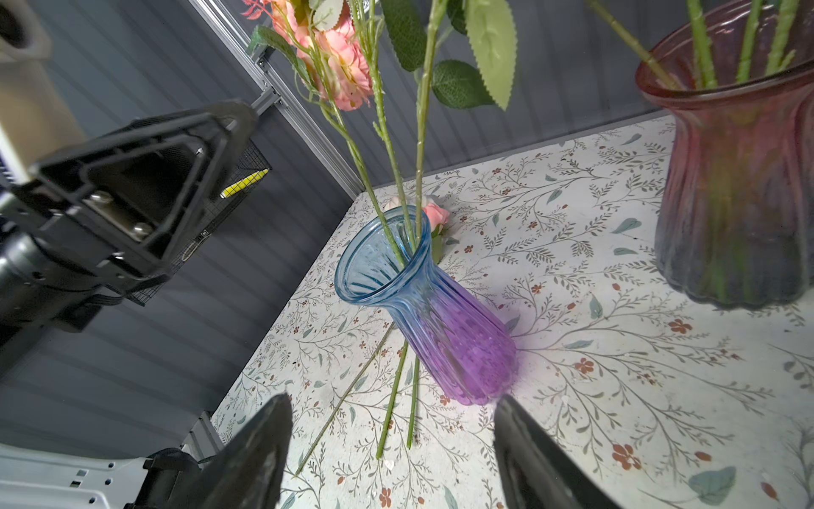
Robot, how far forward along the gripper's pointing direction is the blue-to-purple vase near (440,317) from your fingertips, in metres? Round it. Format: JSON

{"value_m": 0.14}

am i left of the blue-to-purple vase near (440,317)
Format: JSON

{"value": true}

